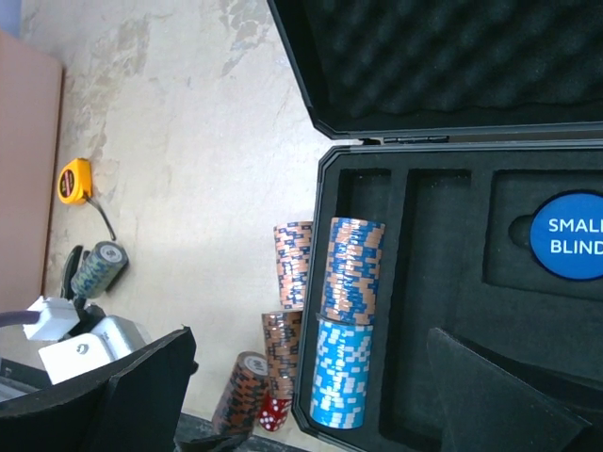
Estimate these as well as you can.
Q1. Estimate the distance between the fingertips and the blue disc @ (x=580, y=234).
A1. 0.172 m

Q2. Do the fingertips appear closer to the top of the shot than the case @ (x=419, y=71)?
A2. No

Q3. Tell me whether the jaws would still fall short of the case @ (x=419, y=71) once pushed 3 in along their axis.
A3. Yes

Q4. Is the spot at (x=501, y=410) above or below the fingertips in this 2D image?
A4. Below

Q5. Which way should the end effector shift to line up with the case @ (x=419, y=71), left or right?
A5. Right

